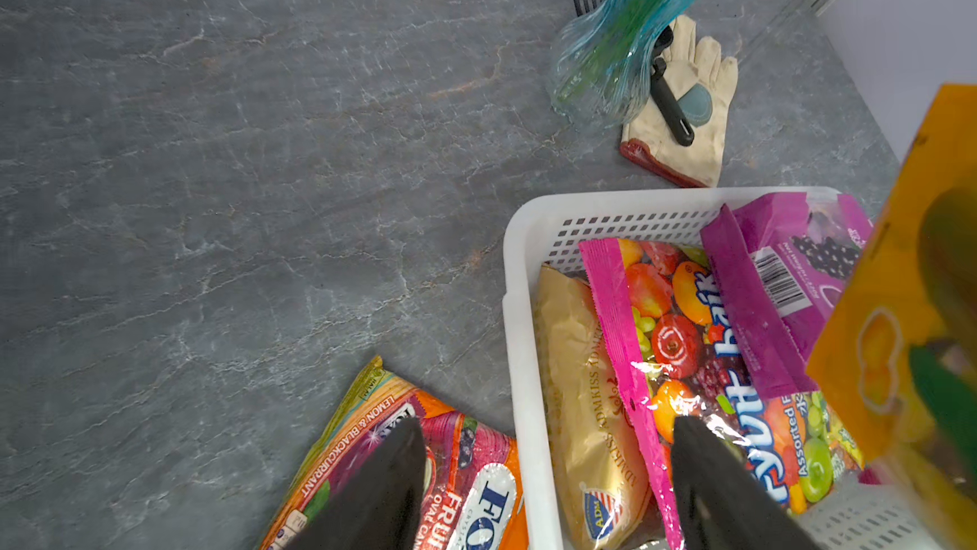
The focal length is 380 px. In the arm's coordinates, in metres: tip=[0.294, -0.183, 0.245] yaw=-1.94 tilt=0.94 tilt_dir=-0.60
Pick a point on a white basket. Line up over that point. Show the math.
White basket: pixel (668, 215)
Spot straight below the gripper: (459, 418)
Offset right in the image ~ 0.149 m
Offset up in the image ~ 0.140 m
Image right, in the arm's axes = (cos(yaw), sin(yaw)) = (cos(-1.94), sin(-1.94)) = (-0.361, -0.933)
Image up, in the arm's axes = (-sin(yaw), cos(yaw)) = (0.933, -0.361)
Move = offset right * image right + offset up * image up = 0.149 * (-0.361, -0.933) + 0.140 * (0.933, -0.361) = (0.077, -0.190) m
New position = tip + move = (0.294, -0.183) + (0.077, -0.190) = (0.371, -0.373) m
Distance to move = sqrt(0.077**2 + (-0.190)**2) = 0.205 m
Lined up already (within 0.02 m)? 0.205 >= 0.02, so no
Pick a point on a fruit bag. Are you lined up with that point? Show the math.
Fruit bag: pixel (473, 501)
Spot straight below the gripper: (459, 418)
Offset right in the image ~ 0.014 m
Offset up in the image ~ -0.048 m
Image right, in the arm's axes = (cos(yaw), sin(yaw)) = (cos(-1.94), sin(-1.94)) = (-0.361, -0.933)
Image up, in the arm's axes = (-sin(yaw), cos(yaw)) = (0.933, -0.361)
Move = offset right * image right + offset up * image up = 0.014 * (-0.361, -0.933) + (-0.048) * (0.933, -0.361) = (-0.050, 0.004) m
New position = tip + move = (0.294, -0.183) + (-0.050, 0.004) = (0.244, -0.179) m
Distance to move = sqrt((-0.050)**2 + 0.004**2) = 0.050 m
Lined up (within 0.02 m)? 0.050 >= 0.02, so no
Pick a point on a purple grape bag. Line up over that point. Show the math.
Purple grape bag: pixel (784, 246)
Spot straight below the gripper: (459, 418)
Offset right in the image ~ 0.213 m
Offset up in the image ~ 0.107 m
Image right, in the arm's axes = (cos(yaw), sin(yaw)) = (cos(-1.94), sin(-1.94)) = (-0.361, -0.933)
Image up, in the arm's axes = (-sin(yaw), cos(yaw)) = (0.933, -0.361)
Move = offset right * image right + offset up * image up = 0.213 * (-0.361, -0.933) + 0.107 * (0.933, -0.361) = (0.023, -0.237) m
New position = tip + move = (0.294, -0.183) + (0.023, -0.237) = (0.317, -0.420) m
Distance to move = sqrt(0.023**2 + (-0.237)**2) = 0.238 m
Lined up already (within 0.02 m)? 0.238 >= 0.02, so no
